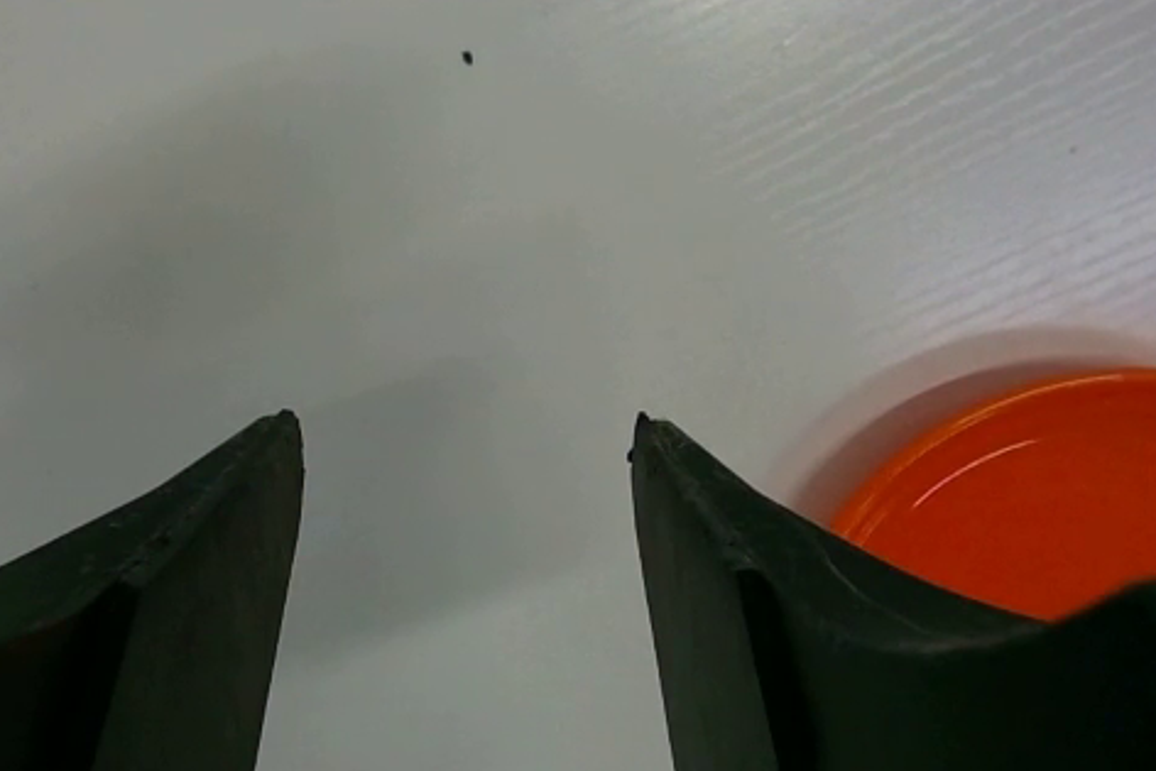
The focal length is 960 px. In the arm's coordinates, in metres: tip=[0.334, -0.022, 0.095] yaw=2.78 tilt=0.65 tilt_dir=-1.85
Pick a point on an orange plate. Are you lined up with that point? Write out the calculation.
Orange plate: pixel (1071, 490)
Where the gripper would land if lowered vertically: (499, 317)
Error right in the picture ≈ 0.143 m
Error up in the picture ≈ -0.043 m
Picture right, in the arm's axes = (cos(yaw), sin(yaw)) = (cos(2.78), sin(2.78)) = (-0.935, 0.354)
Picture up, in the arm's axes = (-sin(yaw), cos(yaw)) = (-0.354, -0.935)
Move = error right × picture right + error up × picture up = 0.143 × (-0.935, 0.354) + (-0.043) × (-0.354, -0.935) = (-0.118, 0.091) m
New position = tip + move = (0.334, -0.022) + (-0.118, 0.091) = (0.216, 0.069) m
Distance to move = √((-0.118)² + 0.091²) = 0.149 m
Lined up (within 0.02 m)? 0.149 ≥ 0.02, so no
